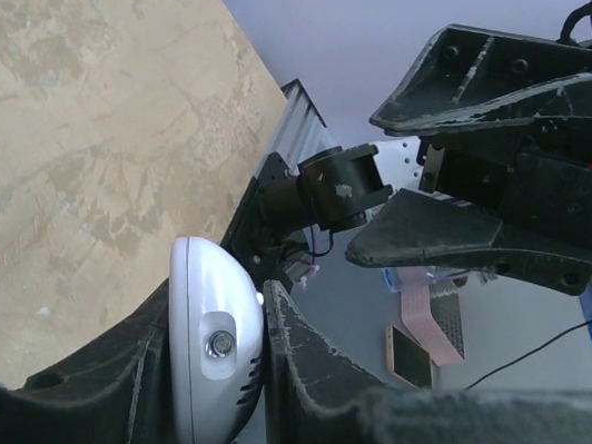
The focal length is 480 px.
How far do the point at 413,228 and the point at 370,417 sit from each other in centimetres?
20.9

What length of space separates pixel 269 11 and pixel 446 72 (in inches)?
22.87

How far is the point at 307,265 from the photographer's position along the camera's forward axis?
0.626 m

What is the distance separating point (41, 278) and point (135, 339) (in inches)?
10.76

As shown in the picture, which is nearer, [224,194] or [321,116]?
[224,194]

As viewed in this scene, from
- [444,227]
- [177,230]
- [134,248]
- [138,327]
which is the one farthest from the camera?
[177,230]

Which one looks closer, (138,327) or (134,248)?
(138,327)

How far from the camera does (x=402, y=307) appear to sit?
0.872 m

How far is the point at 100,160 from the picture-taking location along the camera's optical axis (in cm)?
39.7

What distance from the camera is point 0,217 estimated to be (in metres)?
0.308

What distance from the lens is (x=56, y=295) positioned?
32.8 centimetres

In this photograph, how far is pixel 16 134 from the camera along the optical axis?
335 millimetres

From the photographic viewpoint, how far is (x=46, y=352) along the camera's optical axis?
0.310 m

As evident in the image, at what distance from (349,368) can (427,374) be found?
84.7cm

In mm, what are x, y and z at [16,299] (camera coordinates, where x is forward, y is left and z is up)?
(302, 186, -52)

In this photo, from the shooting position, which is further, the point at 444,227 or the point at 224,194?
the point at 224,194

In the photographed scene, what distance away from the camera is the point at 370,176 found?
51.8cm

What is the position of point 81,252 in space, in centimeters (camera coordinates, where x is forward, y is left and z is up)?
(35.6, 16.6, -2.3)

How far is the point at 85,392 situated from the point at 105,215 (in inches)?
13.69

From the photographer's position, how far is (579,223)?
0.240 metres

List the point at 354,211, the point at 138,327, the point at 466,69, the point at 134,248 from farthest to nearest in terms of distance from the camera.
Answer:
the point at 354,211 → the point at 134,248 → the point at 466,69 → the point at 138,327

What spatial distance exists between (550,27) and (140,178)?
0.609 metres

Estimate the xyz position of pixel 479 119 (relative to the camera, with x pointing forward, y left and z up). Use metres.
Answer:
(0.188, -0.069, 0.039)
